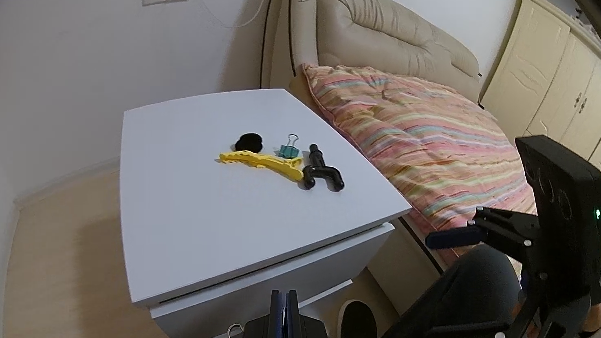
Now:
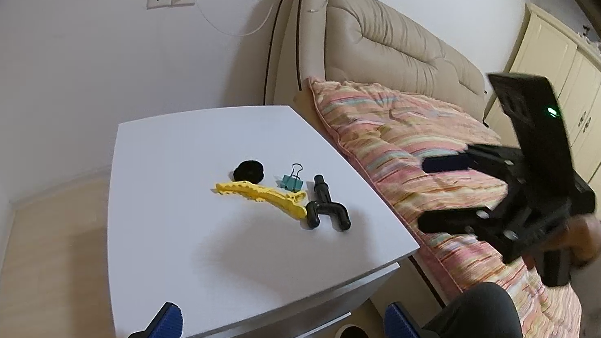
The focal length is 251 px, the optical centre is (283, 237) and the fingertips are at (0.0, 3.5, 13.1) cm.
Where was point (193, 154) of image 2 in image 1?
[196, 131]
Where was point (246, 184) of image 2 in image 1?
[247, 153]
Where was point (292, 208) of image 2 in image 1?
[289, 171]
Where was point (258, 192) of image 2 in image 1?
[258, 159]
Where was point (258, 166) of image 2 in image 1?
[258, 138]
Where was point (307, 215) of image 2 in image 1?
[303, 177]
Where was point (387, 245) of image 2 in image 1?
[379, 203]
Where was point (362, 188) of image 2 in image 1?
[355, 156]
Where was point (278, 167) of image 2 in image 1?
[275, 140]
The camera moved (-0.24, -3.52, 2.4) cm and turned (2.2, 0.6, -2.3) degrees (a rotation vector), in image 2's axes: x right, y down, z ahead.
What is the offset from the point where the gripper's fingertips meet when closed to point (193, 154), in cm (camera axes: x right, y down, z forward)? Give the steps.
Same point in image 1: (196, 131)
Lens distortion: too large to triangulate
Estimated depth: about 31.7 cm
Right of the camera: about -12.4 cm
Down from the camera: about -11.5 cm
Offset = (right, down, depth) - fingertips = (-12.4, -11.5, 31.7) - (0.0, 3.5, 13.1) = (-12.4, -15.0, 18.6) cm
Would the fingertips close on that exact spot? no
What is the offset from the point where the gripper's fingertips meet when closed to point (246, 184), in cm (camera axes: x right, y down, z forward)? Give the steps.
Same point in image 1: (247, 153)
Lens distortion: too large to triangulate
Estimated depth: about 27.9 cm
Right of the camera: about -4.2 cm
Down from the camera: about -6.1 cm
Offset = (right, down, depth) - fingertips = (-4.2, -6.1, 27.9) - (0.0, 3.5, 13.1) = (-4.2, -9.6, 14.8) cm
Would the fingertips close on that exact spot? no
